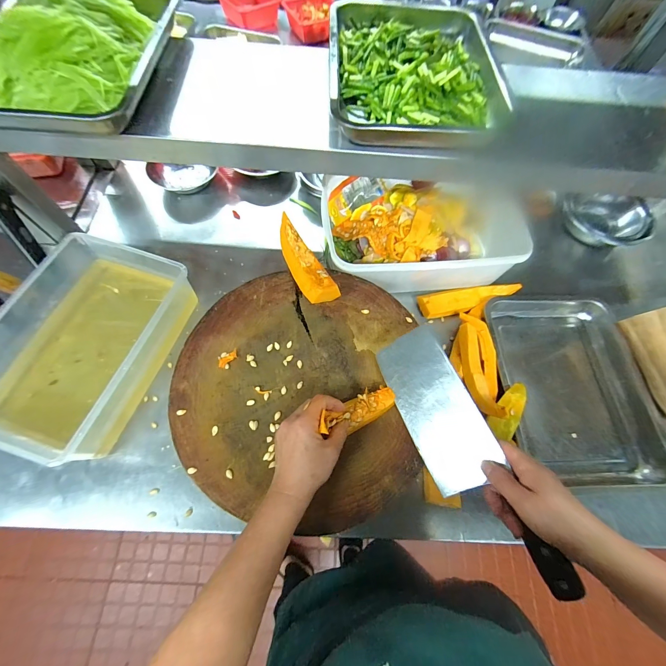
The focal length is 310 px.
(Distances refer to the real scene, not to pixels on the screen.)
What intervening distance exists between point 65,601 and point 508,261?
174.7 cm

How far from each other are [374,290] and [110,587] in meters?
1.418

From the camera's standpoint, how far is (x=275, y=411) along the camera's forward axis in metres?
0.447

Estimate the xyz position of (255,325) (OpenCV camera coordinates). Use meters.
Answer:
(-0.126, -0.012, 0.498)

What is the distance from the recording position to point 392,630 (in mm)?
300

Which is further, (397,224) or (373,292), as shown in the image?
(397,224)

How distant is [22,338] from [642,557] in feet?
2.939

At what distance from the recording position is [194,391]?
1.481ft

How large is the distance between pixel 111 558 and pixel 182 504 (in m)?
1.097

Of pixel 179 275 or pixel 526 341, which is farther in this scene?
pixel 526 341

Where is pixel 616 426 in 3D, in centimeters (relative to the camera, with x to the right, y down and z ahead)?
(51.7, 17.1, 55.8)

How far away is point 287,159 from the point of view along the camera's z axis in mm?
479

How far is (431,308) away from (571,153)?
0.359 metres

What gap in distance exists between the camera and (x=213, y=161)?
475mm

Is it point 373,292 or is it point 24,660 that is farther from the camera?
point 24,660

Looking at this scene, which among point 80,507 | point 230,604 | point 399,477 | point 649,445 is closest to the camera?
point 230,604

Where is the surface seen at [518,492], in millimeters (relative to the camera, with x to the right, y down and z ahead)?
(192, 164, 315)

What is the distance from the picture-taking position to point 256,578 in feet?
0.922

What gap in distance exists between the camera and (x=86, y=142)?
0.467 metres

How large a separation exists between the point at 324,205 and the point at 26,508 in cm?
69.6

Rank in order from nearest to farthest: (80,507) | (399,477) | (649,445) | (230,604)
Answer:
(230,604) < (399,477) < (80,507) < (649,445)

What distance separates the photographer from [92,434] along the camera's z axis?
43.9cm

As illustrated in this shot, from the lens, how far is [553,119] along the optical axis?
1.806ft
